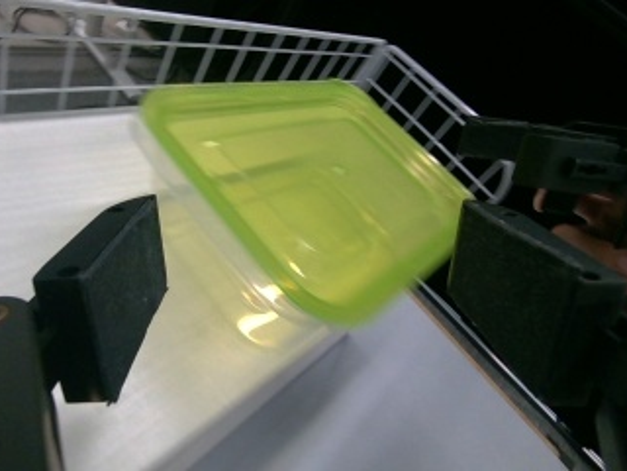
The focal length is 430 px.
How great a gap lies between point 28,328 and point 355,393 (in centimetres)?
40.3

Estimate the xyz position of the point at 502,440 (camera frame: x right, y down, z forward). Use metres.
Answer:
(0.214, 0.233, 0.498)

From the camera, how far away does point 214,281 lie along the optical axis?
40.8 cm

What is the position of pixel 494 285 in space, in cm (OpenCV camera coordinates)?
(4.1, 1.1, 9.9)

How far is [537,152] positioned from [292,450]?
0.950 feet

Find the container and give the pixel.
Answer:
[300, 197]

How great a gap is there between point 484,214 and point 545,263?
0.021 metres

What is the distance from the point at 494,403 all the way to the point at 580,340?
1.694 feet

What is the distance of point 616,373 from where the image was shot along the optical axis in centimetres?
7.8

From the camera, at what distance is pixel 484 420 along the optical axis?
50.6 centimetres

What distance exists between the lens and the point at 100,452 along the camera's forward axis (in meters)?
0.270

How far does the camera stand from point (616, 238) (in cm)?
25.2

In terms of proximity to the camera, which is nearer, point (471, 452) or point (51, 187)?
point (51, 187)

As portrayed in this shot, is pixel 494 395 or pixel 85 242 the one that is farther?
pixel 494 395

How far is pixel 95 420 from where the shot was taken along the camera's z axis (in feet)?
0.916

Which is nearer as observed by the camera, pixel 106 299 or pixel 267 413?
pixel 106 299

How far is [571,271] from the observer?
0.080m

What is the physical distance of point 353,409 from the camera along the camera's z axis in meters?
0.416
